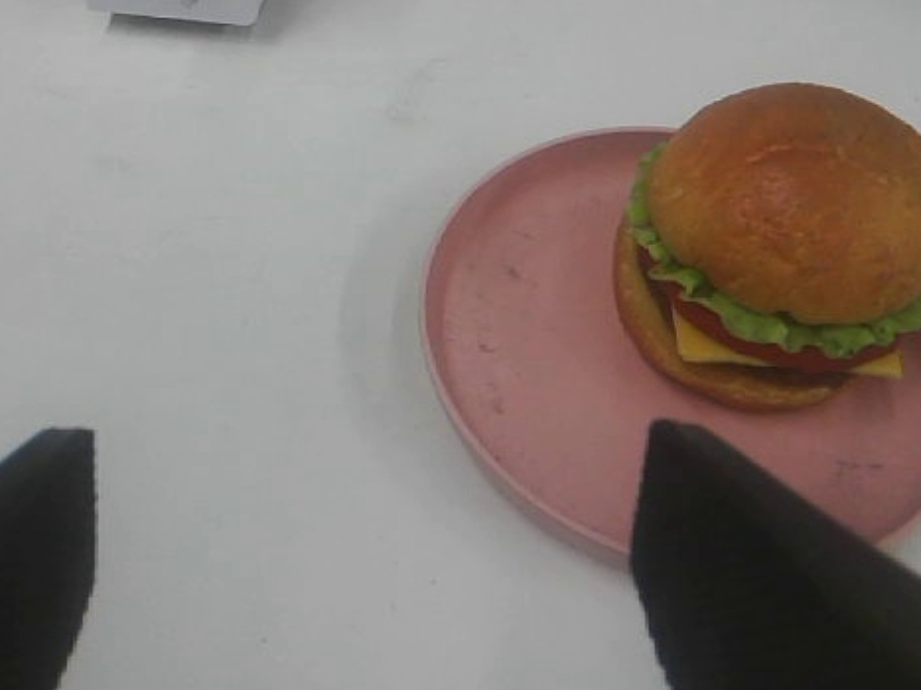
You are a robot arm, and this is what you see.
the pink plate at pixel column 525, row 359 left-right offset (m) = right by 0.071
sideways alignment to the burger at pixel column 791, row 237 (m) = right by 0.150
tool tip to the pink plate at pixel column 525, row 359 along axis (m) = 0.260
